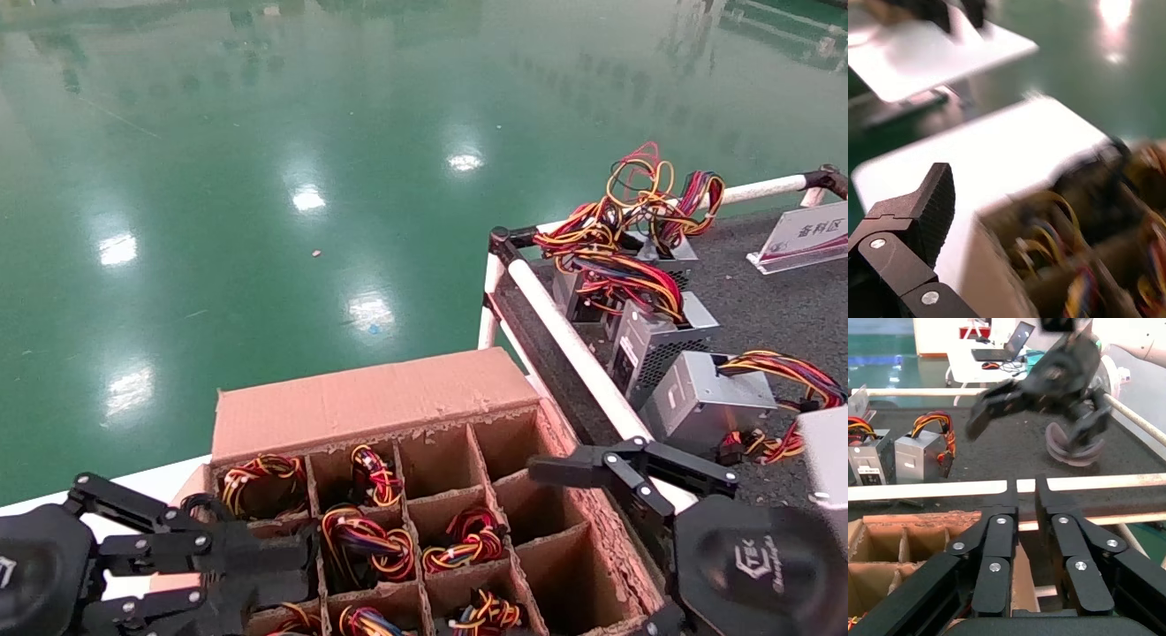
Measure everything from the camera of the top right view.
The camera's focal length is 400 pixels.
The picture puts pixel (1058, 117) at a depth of 1.1 m.
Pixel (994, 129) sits 1.1 m from the camera.
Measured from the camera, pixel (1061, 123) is 1.0 m away.
